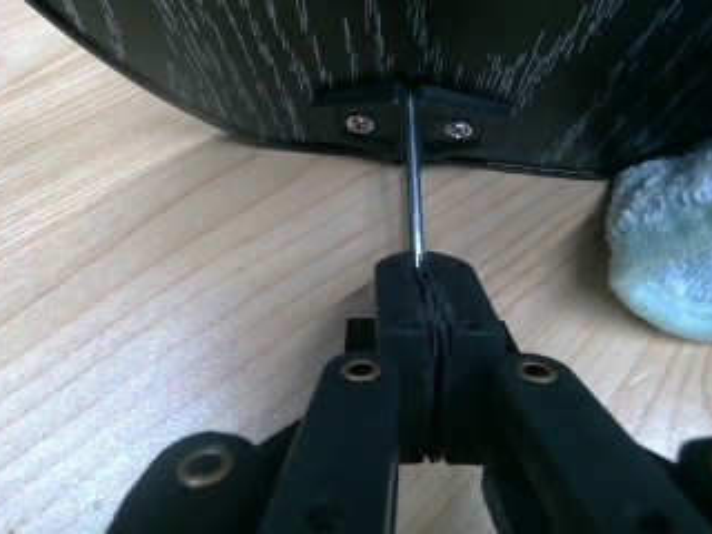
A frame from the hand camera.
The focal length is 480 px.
How far into the scene is the screwed bracket seen at column 434, row 123, counting from the camera?
A) 96 millimetres
B) 68 millimetres
Answer: A
Distance of the thin metal rod seen at column 412, row 190 from the lens?
A) 98 millimetres
B) 200 millimetres
C) 410 millimetres
D) 837 millimetres
Answer: A
Give the depth of the surface at column 590, row 43 relative to the camera.
A) 249 millimetres
B) 147 millimetres
C) 422 millimetres
D) 87 millimetres
Answer: D
Is the camera closer to the surface at column 121, row 130 than to the surface at column 403, row 87?
A) No
B) Yes
Answer: A
